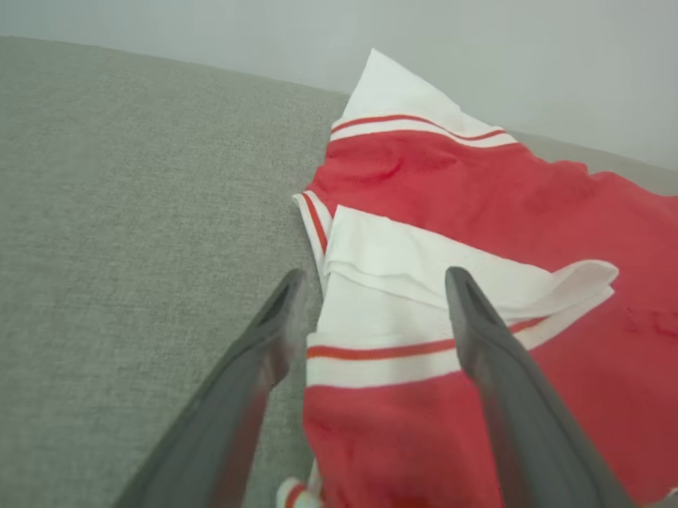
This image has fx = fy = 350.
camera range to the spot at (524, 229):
8.0 inches
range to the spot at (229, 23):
16.7 inches
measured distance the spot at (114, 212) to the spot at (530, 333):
7.9 inches
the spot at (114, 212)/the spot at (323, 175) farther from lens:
the spot at (323, 175)
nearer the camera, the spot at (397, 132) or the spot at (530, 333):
the spot at (530, 333)
